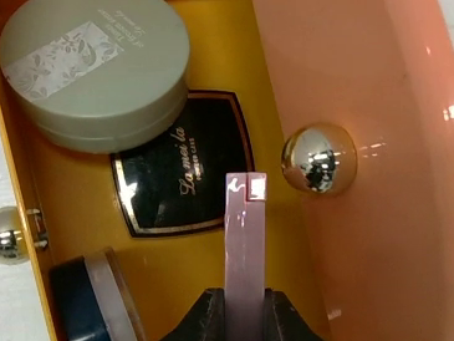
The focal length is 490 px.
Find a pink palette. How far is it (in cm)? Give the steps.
Location: (245, 235)
Edge pixels: (225, 302), (262, 303)
Apparent size = √((262 − 225)² + (303 − 302)²) = 37 px
Actual size ≈ 1.0 cm
Depth = focal length × actual size / apparent size = 490 × 1.0 / 37 = 13.2 cm
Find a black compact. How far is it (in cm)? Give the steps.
Location: (183, 162)
Edge pixels: (113, 174), (252, 152)
Apparent size = √((252 − 113)² + (174 − 152)²) = 141 px
Actual size ≈ 6.6 cm
Depth = focal length × actual size / apparent size = 490 × 6.6 / 141 = 22.9 cm
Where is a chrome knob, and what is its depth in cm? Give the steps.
Location: (321, 158)
Edge pixels: (281, 159), (356, 159)
Apparent size = 356 − 281 = 75 px
Actual size ≈ 2.3 cm
Depth = focal length × actual size / apparent size = 490 × 2.3 / 75 = 15.0 cm
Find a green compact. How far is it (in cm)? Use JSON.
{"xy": [95, 60], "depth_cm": 19.0}
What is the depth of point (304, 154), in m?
0.144
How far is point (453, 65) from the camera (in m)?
0.110
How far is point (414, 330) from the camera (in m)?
0.139
